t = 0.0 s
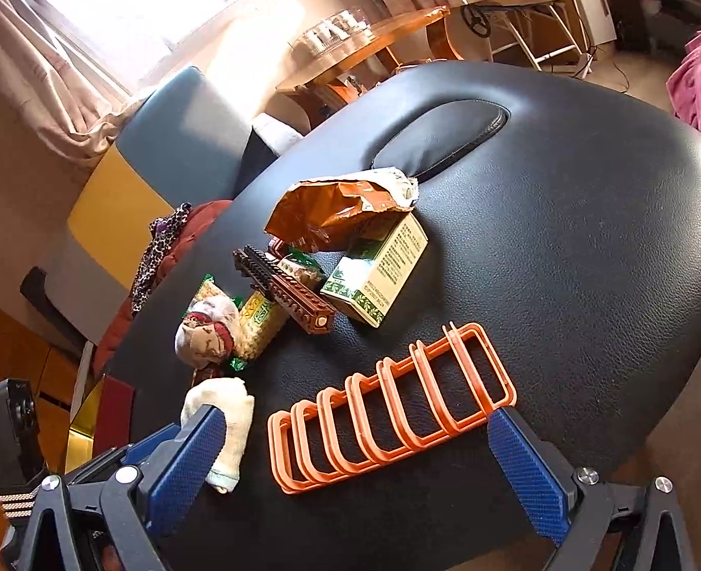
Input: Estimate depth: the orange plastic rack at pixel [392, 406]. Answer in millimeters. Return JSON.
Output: {"result_mm": 142}
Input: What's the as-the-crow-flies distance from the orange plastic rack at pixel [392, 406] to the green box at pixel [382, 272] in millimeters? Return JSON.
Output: {"result_mm": 80}
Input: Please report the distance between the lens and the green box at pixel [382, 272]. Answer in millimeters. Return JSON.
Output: {"result_mm": 188}
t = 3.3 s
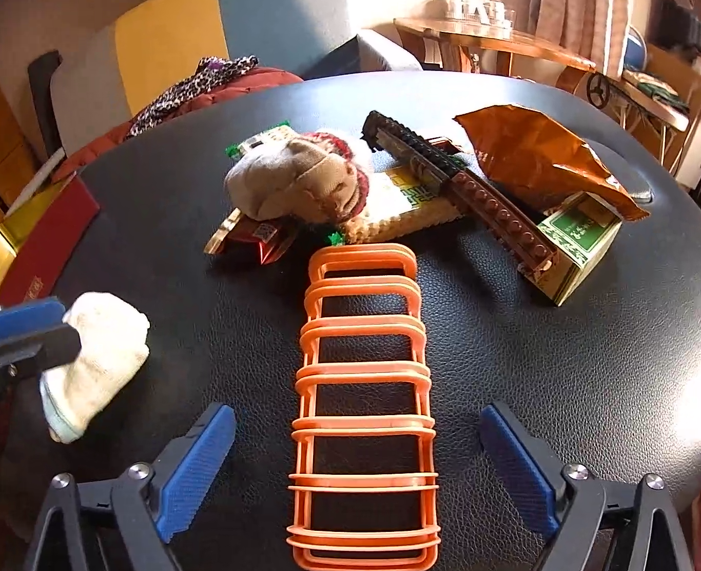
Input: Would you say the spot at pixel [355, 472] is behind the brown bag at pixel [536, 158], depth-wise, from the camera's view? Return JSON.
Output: {"result": false}
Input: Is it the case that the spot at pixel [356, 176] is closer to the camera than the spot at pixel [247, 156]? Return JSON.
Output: {"result": true}
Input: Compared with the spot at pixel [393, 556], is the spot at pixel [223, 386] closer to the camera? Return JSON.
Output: {"result": false}
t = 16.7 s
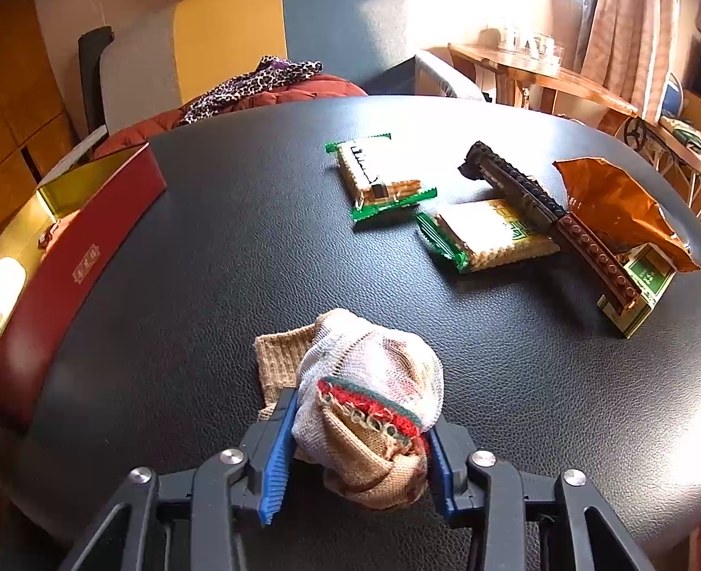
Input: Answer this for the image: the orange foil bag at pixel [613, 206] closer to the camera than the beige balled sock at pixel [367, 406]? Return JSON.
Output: {"result": false}
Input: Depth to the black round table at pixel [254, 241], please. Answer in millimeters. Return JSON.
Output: {"result_mm": 208}
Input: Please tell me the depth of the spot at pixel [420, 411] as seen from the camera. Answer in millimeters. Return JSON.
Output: {"result_mm": 85}
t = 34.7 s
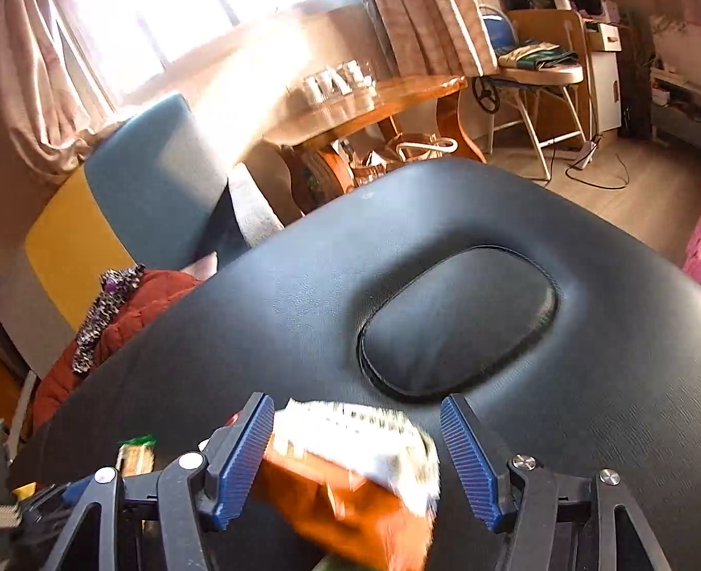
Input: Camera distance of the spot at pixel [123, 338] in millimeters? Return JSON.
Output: {"result_mm": 503}
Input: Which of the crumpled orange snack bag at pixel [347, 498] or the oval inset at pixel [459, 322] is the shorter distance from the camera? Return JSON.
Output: {"result": "crumpled orange snack bag"}
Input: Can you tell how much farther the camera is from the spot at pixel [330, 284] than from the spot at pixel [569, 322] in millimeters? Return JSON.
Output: {"result_mm": 123}
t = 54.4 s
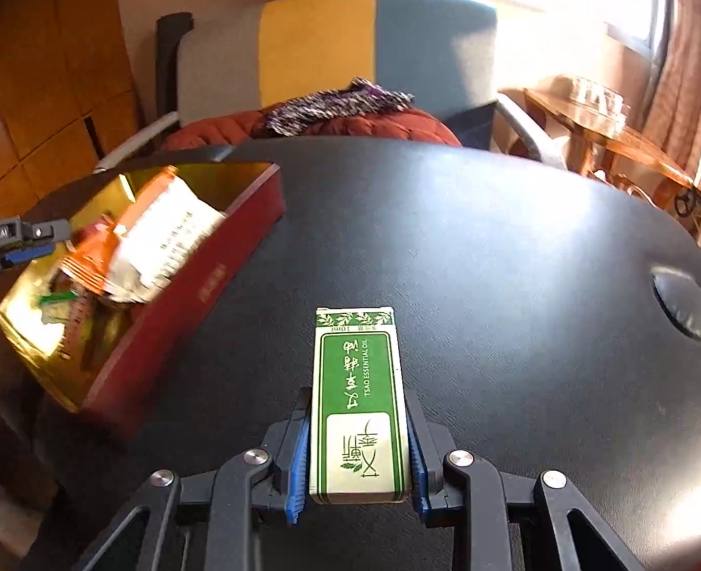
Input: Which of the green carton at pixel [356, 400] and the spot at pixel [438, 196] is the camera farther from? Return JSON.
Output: {"result": "spot at pixel [438, 196]"}
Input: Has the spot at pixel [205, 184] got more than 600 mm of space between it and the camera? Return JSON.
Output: {"result": false}
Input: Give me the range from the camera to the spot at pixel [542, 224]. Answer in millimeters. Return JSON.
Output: {"result_mm": 304}
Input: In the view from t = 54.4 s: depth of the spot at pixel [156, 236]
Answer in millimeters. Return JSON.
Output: {"result_mm": 178}
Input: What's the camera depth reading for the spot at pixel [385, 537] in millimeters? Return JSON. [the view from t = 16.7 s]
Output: {"result_mm": 92}
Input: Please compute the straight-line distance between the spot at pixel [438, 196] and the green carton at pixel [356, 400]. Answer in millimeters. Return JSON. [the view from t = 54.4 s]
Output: {"result_mm": 295}
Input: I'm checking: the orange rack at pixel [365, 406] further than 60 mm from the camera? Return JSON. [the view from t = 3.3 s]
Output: {"result": true}
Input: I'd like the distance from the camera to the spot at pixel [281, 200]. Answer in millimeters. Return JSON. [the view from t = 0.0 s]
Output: {"result_mm": 232}
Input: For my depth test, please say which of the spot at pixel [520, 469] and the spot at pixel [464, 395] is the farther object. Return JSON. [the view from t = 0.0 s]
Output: {"result": "spot at pixel [464, 395]"}
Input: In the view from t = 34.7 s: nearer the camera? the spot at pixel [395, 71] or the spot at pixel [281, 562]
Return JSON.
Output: {"result": "spot at pixel [281, 562]"}
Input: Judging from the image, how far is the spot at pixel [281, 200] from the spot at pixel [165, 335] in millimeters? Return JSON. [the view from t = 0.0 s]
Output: {"result_mm": 303}
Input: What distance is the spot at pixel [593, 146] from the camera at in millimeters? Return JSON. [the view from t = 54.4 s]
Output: {"result_mm": 615}
